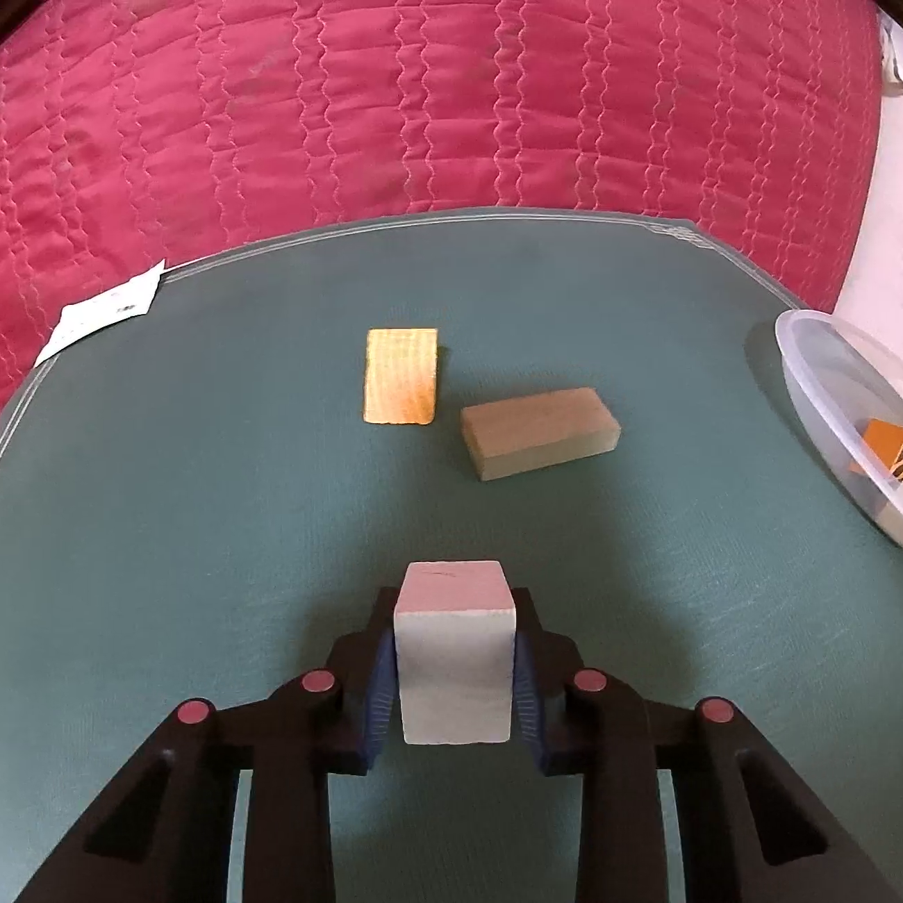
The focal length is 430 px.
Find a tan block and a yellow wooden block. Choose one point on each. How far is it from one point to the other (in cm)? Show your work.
Tan block: at (511, 437), depth ≈ 15.8 cm
Yellow wooden block: at (399, 383), depth ≈ 17.7 cm
Gap in the image plane ≈ 5.1 cm
Depth gap = 17.7 − 15.8 = 1.9 cm
Total distance = √(gap in the image plane² + depth gap²) = √(5.1² + 1.9²) = 5.4 cm
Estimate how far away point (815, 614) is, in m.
0.122
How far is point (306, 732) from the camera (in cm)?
6.3
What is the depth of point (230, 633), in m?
0.122
